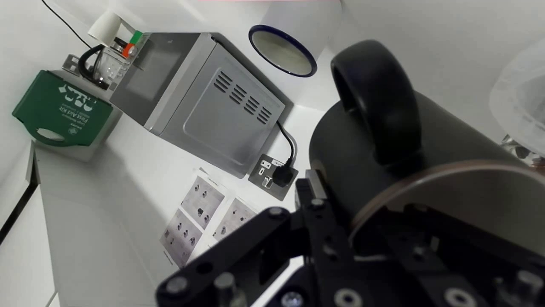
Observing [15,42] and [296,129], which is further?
[15,42]

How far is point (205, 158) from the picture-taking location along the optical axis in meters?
0.641

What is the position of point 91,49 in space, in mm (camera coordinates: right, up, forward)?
(-671, 389, 1141)

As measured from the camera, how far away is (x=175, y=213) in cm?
85.6

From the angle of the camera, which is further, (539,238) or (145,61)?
(145,61)

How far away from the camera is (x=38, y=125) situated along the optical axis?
3.790 feet

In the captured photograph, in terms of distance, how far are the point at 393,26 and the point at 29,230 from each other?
37.11 inches

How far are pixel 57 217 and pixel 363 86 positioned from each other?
3.057 feet

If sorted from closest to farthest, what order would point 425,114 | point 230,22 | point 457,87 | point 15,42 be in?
point 425,114 < point 457,87 < point 230,22 < point 15,42

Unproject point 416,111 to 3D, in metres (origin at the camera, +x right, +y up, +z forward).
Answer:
(0.054, 0.016, 0.117)

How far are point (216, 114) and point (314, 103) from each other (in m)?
0.213

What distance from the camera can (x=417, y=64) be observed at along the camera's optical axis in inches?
14.84

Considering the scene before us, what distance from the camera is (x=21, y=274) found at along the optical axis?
701 mm

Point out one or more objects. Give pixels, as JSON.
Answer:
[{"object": "dark grey mug", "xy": [366, 145]}]

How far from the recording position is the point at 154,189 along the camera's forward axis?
96.0 cm

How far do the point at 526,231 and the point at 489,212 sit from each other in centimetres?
1.7

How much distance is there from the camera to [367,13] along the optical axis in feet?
1.130

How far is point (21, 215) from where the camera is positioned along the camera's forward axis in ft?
2.912
